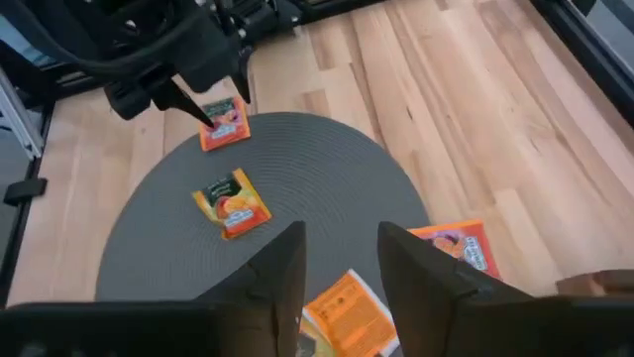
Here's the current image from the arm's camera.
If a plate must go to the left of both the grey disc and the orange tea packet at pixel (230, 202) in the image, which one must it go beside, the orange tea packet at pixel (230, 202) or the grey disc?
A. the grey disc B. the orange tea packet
B. the orange tea packet
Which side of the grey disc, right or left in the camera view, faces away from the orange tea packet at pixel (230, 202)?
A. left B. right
B. right
